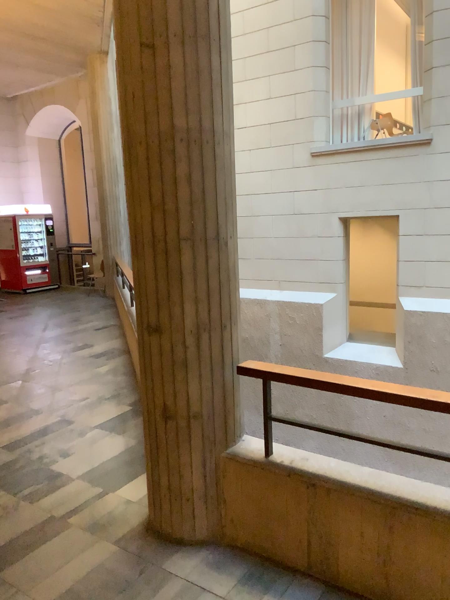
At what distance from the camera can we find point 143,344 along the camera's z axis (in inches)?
93.6

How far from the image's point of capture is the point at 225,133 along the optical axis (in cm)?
236

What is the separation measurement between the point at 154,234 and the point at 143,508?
5.18ft

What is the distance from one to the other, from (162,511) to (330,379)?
3.75 ft

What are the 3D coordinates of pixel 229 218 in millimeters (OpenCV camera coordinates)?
(27, -363, 2396)

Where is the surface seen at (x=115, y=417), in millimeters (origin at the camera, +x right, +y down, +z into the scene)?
(-895, 1015, 4086)

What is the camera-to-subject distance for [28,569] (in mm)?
2350

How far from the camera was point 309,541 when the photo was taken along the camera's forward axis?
2.26m

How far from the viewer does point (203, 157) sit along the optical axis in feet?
7.32

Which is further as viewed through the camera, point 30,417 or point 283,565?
point 30,417

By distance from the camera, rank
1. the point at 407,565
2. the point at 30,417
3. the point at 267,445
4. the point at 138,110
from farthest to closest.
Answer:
the point at 30,417 → the point at 267,445 → the point at 138,110 → the point at 407,565

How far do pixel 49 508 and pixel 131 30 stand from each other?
2.54 m

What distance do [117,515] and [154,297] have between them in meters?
1.30

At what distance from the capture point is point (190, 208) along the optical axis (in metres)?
2.25

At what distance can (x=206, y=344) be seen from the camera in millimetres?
2375

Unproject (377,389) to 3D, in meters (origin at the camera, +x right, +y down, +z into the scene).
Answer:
(0.65, 0.40, 2.10)

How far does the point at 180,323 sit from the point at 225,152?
2.75ft

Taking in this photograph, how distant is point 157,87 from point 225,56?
1.31ft

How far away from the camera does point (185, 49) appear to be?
2.14m

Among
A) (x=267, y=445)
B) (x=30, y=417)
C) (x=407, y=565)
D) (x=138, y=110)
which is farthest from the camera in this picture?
(x=30, y=417)

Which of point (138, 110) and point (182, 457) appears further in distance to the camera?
point (182, 457)

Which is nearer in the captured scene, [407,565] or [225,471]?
[407,565]

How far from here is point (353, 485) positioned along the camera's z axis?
2.12 meters
